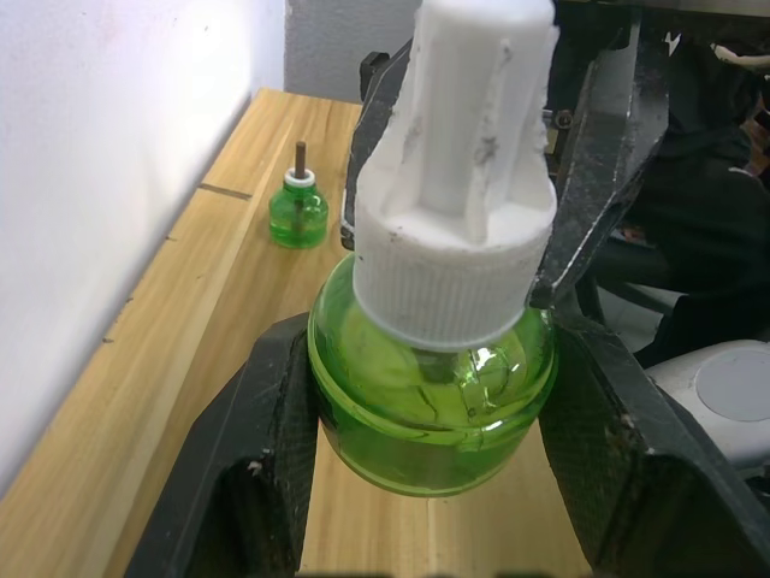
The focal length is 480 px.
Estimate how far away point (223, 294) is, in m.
0.323
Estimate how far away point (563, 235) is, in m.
0.071
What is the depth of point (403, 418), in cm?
6.7
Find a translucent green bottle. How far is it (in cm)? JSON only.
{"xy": [424, 422], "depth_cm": 6.7}
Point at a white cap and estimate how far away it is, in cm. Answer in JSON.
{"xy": [455, 201], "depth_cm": 5.5}
